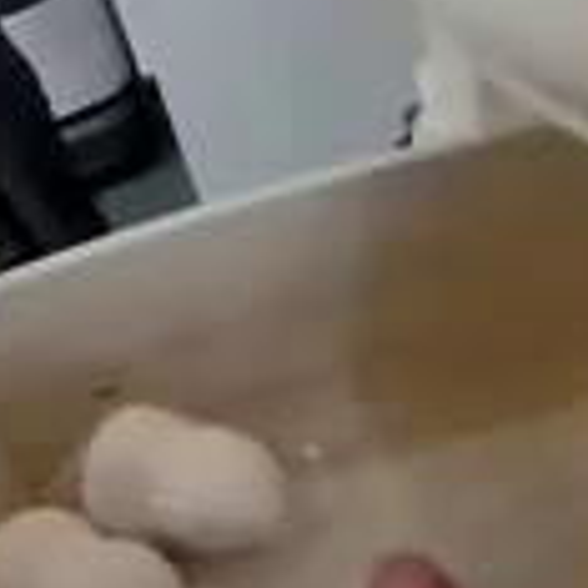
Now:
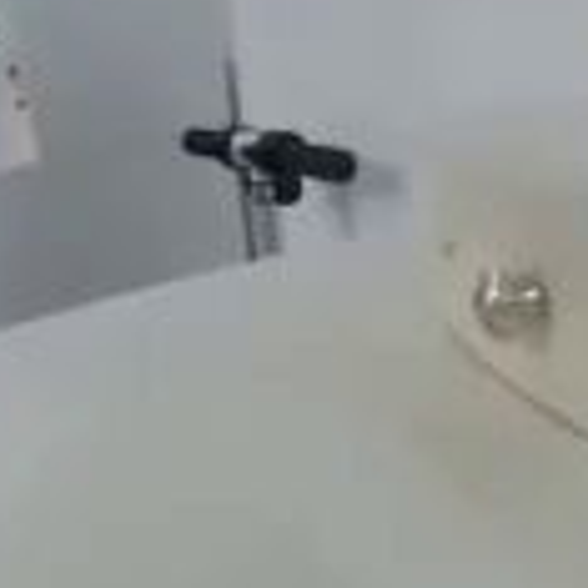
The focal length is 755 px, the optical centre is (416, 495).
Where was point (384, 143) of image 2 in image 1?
out of view
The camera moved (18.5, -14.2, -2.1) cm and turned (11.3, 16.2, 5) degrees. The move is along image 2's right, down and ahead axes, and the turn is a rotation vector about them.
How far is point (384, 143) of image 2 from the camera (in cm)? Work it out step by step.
Match in image 1: out of view, so can't triangulate
Estimated depth ≈ 59.2 cm
